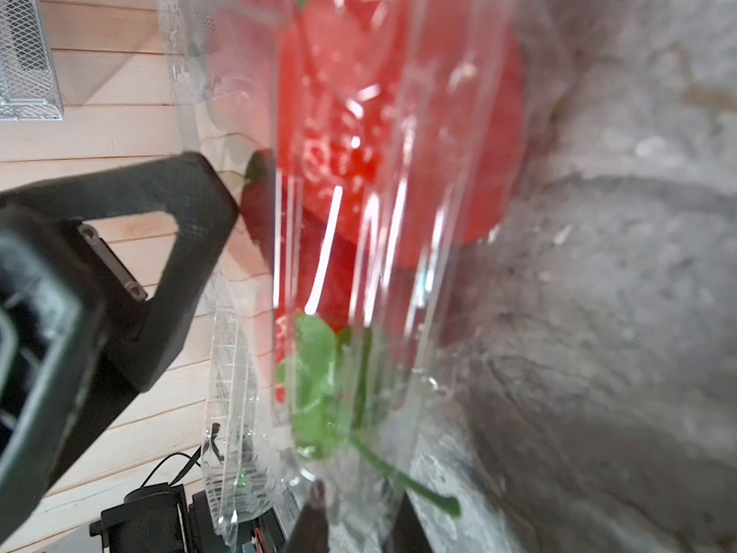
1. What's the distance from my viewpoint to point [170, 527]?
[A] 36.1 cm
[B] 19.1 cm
[A] 36.1 cm
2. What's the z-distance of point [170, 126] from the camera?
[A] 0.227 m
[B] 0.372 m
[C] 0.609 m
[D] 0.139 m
[C] 0.609 m
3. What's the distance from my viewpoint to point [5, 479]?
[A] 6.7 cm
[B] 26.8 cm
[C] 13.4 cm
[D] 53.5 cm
[A] 6.7 cm
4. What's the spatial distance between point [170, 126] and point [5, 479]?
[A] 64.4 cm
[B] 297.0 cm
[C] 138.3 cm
[A] 64.4 cm
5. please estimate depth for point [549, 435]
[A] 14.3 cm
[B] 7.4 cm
[B] 7.4 cm
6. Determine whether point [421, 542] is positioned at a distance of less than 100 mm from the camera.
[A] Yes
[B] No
[A] Yes
